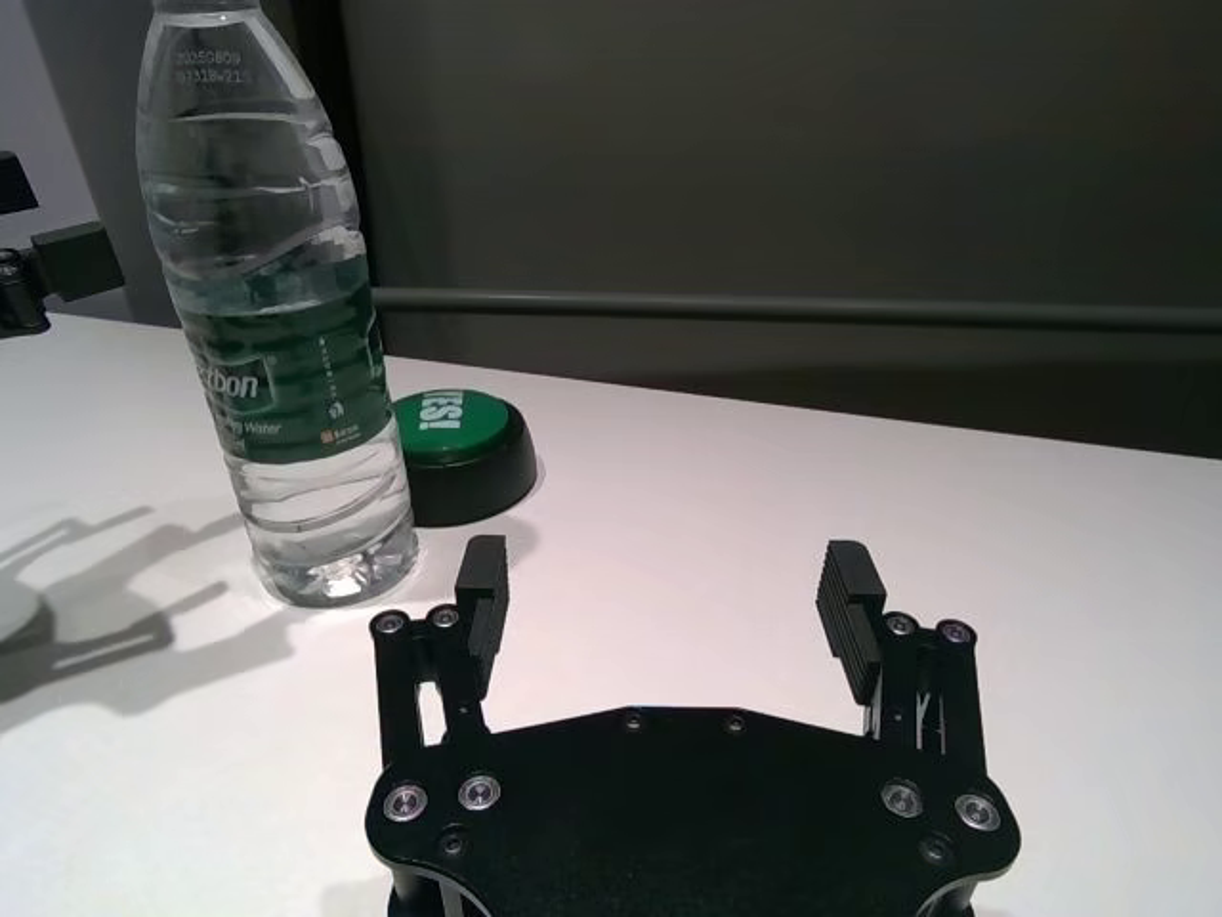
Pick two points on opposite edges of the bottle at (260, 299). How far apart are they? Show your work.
Physical size ≈ 6.0 cm
Edge pixels: (181, 319), (368, 273)
Size in the image = √((368 − 181)² + (319 − 273)²) = 193 px
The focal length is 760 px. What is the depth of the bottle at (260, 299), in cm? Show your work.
Distance from the camera = focal length × physical size ÷ size in the image = 760 × 6.0 ÷ 193 = 23.6 cm
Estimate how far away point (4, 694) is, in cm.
25.6
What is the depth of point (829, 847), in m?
0.096
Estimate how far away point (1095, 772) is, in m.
0.229
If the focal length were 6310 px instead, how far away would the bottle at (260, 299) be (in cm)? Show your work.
Distance from the camera = focal length × physical size ÷ size in the image = 6310 × 6.0 ÷ 193 = 196.2 cm
